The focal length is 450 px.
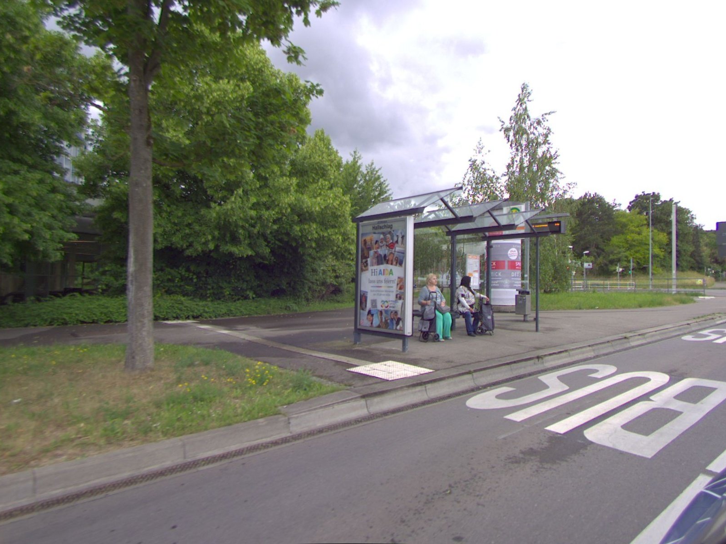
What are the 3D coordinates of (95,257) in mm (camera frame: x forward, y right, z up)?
(16357, -9860, 524)

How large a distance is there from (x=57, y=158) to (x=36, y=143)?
45.3 inches

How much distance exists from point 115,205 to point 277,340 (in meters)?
10.4

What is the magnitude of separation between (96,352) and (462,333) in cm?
709

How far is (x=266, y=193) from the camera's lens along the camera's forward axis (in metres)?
15.9

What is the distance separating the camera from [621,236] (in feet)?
265

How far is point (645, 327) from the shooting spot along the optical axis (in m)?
11.8

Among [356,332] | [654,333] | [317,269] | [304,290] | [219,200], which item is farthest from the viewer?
[317,269]

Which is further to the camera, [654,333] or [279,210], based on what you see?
[279,210]

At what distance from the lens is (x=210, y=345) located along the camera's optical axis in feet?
28.3

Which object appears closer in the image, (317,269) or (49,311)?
(49,311)

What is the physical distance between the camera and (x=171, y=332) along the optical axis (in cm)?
1032

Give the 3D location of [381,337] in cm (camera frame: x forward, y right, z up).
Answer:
(933, 37, -132)

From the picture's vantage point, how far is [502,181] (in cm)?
2381

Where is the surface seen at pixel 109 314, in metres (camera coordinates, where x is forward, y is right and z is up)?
(12.53, -7.14, -1.16)

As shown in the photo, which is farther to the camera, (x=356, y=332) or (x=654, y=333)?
(x=654, y=333)

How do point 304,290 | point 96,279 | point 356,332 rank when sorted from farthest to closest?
point 304,290, point 96,279, point 356,332

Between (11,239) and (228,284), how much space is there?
256 inches

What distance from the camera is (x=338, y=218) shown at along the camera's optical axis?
56.3ft

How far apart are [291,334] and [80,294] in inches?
866

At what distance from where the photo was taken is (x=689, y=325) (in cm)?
1309

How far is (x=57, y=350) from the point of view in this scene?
25.1 ft

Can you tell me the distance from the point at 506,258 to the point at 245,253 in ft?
31.8
